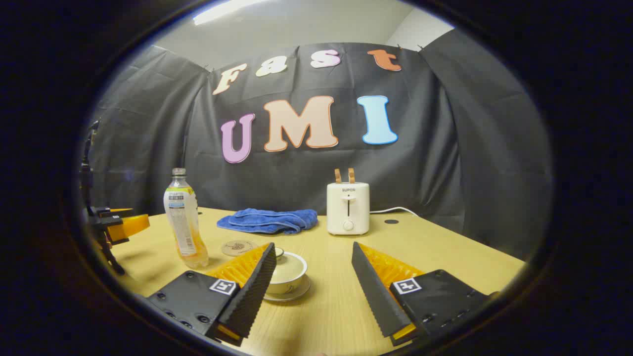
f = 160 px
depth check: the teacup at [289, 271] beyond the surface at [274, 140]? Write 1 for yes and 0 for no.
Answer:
0
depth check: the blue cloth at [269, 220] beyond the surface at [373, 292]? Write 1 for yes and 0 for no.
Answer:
1
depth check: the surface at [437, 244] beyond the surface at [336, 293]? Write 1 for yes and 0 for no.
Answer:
1
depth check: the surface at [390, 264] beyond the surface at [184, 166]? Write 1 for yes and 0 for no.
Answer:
0
